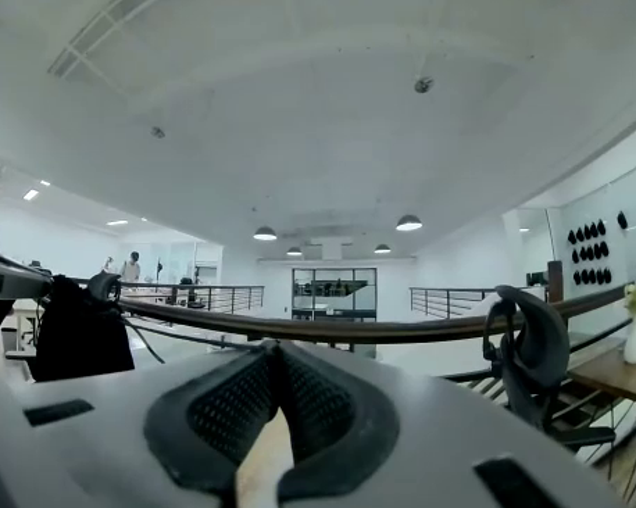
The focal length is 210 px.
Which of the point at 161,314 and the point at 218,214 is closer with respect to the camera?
the point at 161,314

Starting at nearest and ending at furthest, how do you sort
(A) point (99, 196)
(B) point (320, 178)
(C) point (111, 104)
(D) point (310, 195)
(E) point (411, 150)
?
1. (C) point (111, 104)
2. (A) point (99, 196)
3. (E) point (411, 150)
4. (B) point (320, 178)
5. (D) point (310, 195)

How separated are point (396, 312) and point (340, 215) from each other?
3.91m

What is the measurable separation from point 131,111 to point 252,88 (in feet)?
5.52

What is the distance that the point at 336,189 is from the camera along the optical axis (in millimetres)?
4426

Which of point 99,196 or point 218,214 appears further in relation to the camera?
point 218,214

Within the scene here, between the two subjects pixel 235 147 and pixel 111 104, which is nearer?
pixel 111 104

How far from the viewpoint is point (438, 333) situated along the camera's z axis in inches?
27.89

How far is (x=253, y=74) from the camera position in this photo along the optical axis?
187.7cm

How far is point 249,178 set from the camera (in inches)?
150.41

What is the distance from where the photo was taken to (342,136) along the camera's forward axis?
3.02 m

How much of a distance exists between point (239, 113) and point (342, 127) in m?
1.52

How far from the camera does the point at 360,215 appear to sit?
5.57 meters

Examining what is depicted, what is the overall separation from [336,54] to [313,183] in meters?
2.57

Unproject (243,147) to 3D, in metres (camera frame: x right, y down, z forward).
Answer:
(-1.194, -1.761, 3.037)

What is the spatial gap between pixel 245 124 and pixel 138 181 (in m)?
1.87

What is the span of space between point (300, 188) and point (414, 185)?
8.056ft

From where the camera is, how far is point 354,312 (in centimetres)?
747.8

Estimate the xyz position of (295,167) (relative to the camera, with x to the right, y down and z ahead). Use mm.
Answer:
(-398, -1611, 3662)

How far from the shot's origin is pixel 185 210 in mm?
3503

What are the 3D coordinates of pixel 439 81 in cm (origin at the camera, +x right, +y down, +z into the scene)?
(162.0, -210.1, 201.1)

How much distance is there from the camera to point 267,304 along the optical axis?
752.9 centimetres

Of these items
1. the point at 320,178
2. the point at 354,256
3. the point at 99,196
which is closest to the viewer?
the point at 99,196
